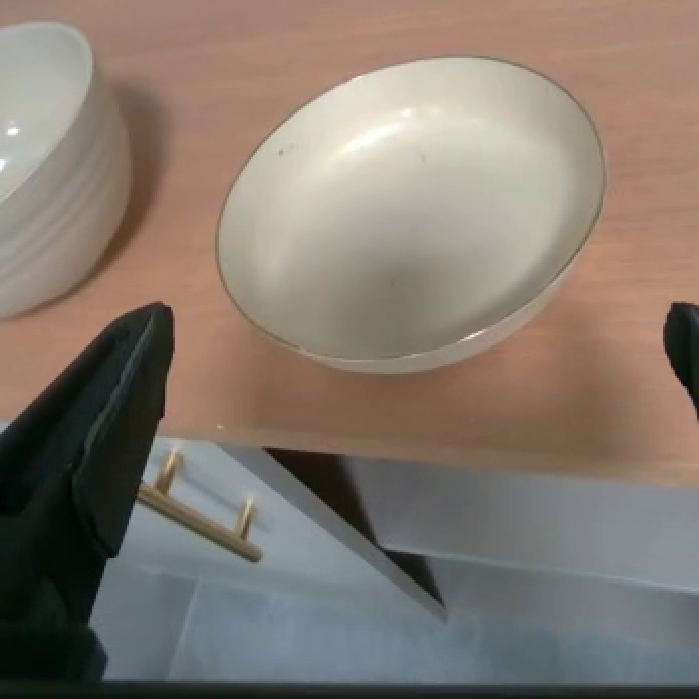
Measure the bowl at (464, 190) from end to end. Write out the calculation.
Physical size ≈ 15.0 cm
Edges: (236, 305), (594, 126)
Apparent size = √((594 − 236)² + (305 − 126)²) = 400 px
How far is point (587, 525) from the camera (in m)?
0.543
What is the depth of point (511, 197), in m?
0.268
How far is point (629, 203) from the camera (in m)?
0.257
